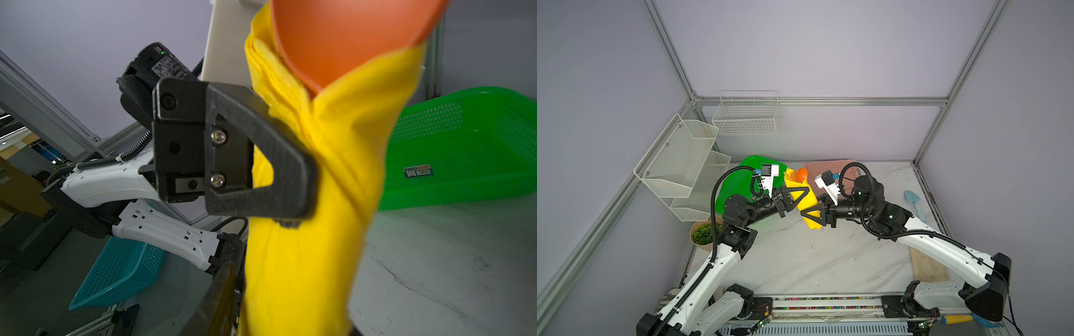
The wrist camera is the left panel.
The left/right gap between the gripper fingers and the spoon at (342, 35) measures 2 cm to the right.
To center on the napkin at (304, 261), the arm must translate right.
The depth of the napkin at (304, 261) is 5 cm.
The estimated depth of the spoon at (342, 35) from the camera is 5 cm.
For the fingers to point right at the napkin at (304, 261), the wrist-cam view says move up.
